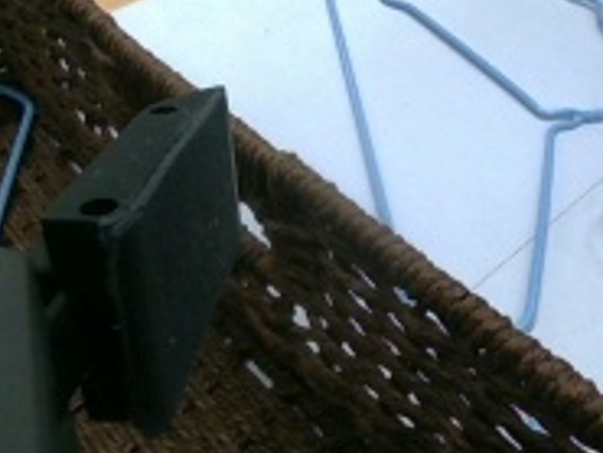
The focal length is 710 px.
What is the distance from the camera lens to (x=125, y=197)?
0.273 ft

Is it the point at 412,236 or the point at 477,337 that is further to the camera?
the point at 412,236

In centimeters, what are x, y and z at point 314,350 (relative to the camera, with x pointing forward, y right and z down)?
(23.0, 0.5, 4.0)

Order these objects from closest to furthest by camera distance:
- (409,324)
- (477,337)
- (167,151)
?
(167,151)
(477,337)
(409,324)

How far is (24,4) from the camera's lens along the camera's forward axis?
12.04 inches

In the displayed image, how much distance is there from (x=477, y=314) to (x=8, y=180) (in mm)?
263

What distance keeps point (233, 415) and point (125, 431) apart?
0.124ft

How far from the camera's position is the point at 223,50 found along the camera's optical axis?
16.84 inches

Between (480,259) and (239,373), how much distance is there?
4.57 inches

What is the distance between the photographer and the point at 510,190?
13.27 inches

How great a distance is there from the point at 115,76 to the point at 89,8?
0.081 ft

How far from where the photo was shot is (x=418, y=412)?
0.630 feet

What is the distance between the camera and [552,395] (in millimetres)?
142

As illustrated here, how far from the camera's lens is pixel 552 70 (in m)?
0.399

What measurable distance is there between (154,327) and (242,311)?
0.602 ft

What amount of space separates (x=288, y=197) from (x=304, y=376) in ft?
0.258

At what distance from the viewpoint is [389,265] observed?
172 mm

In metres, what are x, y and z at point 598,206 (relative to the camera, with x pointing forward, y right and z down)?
(0.327, 0.144, -0.009)

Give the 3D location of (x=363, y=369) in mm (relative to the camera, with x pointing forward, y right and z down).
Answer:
(208, 19, 42)

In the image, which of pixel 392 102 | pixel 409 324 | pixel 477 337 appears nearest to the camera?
pixel 477 337

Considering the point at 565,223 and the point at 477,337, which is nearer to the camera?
the point at 477,337

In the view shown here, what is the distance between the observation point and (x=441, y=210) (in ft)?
1.088

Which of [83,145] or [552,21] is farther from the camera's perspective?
[552,21]
